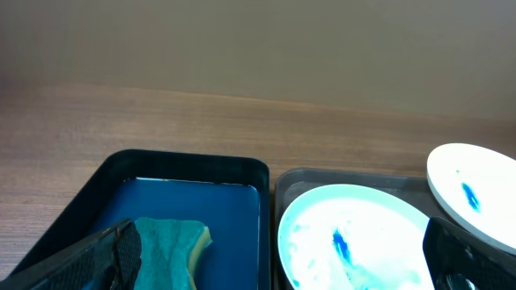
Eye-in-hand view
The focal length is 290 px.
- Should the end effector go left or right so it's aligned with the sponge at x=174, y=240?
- For the sponge at x=174, y=240, it's left.
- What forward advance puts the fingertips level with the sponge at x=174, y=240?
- Roughly 0.110m ahead of the tips.
